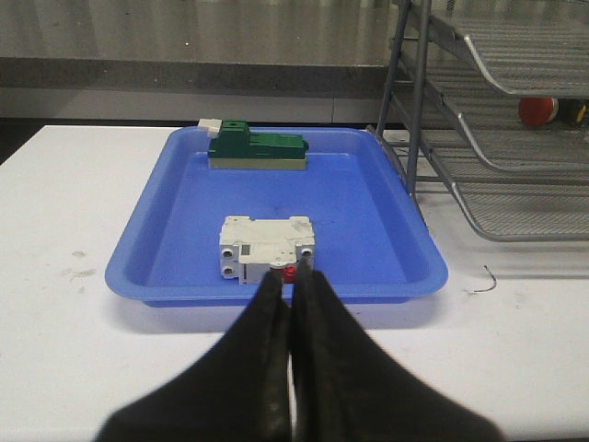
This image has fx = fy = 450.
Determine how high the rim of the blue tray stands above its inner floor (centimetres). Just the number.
2.9

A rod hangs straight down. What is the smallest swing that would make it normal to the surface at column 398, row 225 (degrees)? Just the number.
68

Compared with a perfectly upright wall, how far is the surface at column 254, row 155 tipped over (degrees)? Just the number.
5

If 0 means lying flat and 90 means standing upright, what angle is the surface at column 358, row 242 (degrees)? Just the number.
2

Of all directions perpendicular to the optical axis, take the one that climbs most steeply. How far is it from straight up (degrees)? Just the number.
33

